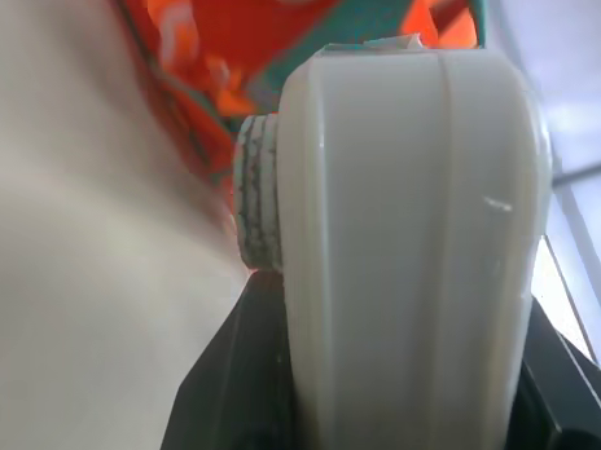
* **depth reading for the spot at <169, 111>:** 31.7 centimetres
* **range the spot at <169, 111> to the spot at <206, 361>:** 27.7 centimetres
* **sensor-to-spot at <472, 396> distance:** 5.5 centimetres
